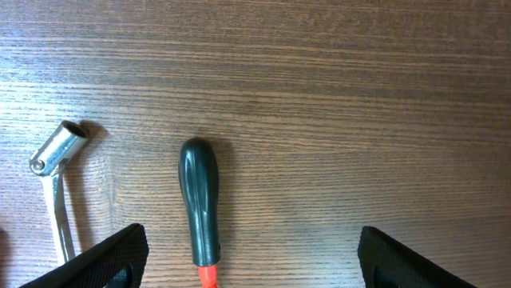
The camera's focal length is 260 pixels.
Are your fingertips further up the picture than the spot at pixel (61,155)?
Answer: No
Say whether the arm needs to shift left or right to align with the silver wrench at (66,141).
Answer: Left
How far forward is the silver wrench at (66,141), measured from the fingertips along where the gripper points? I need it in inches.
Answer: 2.4 inches
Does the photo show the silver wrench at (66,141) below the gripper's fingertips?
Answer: No
